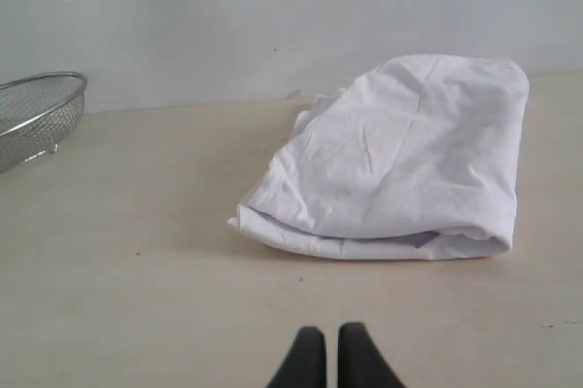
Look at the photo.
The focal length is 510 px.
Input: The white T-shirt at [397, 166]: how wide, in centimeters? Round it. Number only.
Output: 21
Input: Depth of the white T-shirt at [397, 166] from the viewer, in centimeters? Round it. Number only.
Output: 43
